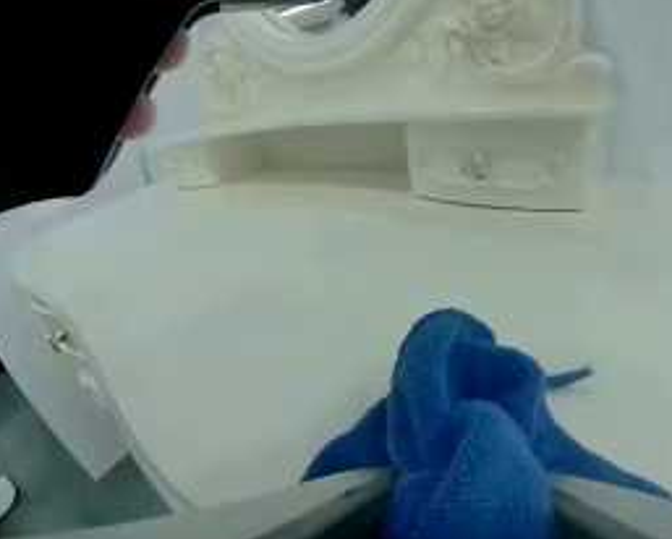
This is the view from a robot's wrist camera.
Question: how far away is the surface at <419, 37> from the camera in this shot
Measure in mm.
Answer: Maybe 404 mm.

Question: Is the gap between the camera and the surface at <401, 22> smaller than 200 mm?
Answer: no

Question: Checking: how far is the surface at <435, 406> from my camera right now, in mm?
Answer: Maybe 98 mm.

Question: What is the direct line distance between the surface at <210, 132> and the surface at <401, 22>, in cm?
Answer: Around 33.4 cm, point to point.

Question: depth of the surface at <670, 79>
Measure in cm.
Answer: Roughly 26.5 cm.

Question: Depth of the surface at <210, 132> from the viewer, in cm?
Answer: It's 60.7 cm away.

